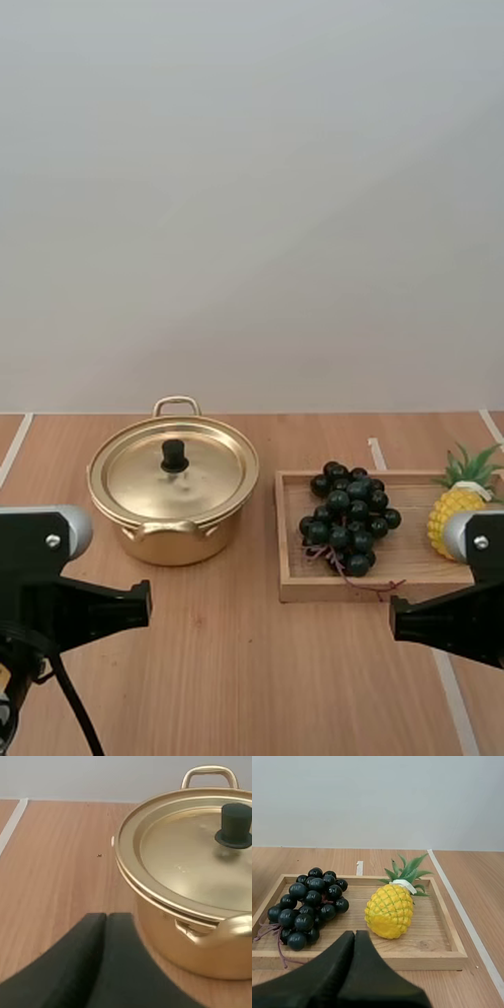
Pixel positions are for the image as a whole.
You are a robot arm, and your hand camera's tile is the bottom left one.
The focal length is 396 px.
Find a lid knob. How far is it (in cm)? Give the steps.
Location: (235, 824)
Edges: (233, 848), (235, 802)
Apparent size = √((235 - 233)² + (848 - 802)²) = 46 px
True size ≈ 3.2 cm
Depth = focal length · true size / apparent size = 396 · 3.2 / 46 = 27.5 cm
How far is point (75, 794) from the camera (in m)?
0.50
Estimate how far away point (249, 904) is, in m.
0.24
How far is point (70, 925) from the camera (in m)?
0.32
